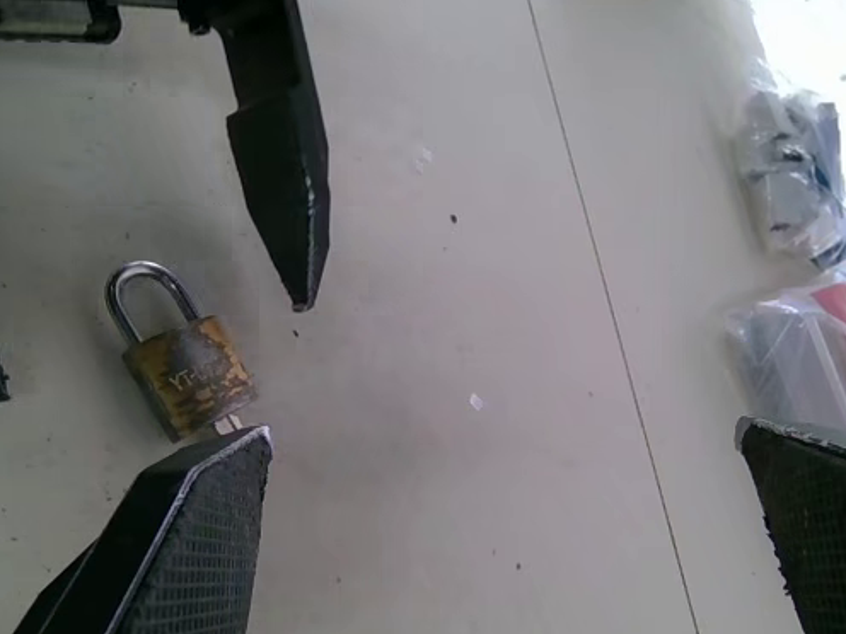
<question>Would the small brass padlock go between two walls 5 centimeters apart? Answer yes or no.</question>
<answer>yes</answer>
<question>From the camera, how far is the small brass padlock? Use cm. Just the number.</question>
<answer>15.7</answer>
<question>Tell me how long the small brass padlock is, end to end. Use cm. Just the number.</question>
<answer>4.3</answer>
